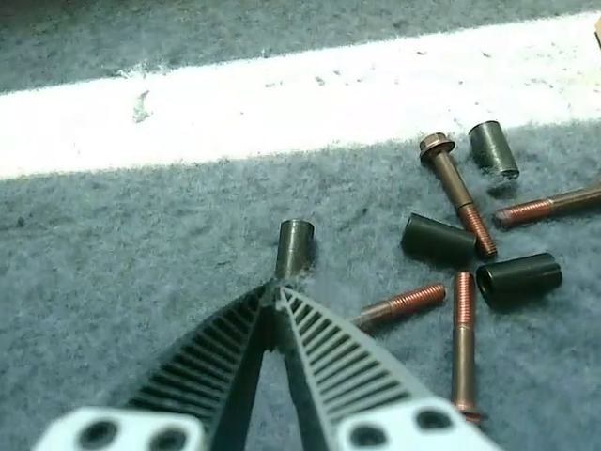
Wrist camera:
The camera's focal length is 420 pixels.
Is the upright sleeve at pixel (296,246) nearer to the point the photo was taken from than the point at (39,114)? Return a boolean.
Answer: true
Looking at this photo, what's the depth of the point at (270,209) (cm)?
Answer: The point at (270,209) sits about 24.1 centimeters away.
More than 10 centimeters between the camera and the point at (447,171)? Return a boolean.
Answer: true
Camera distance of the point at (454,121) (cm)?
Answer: Maybe 26.0 centimeters.
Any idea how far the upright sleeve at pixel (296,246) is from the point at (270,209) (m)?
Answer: Somewhere around 0.036 meters.
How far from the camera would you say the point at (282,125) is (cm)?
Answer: 26.6 centimeters from the camera.
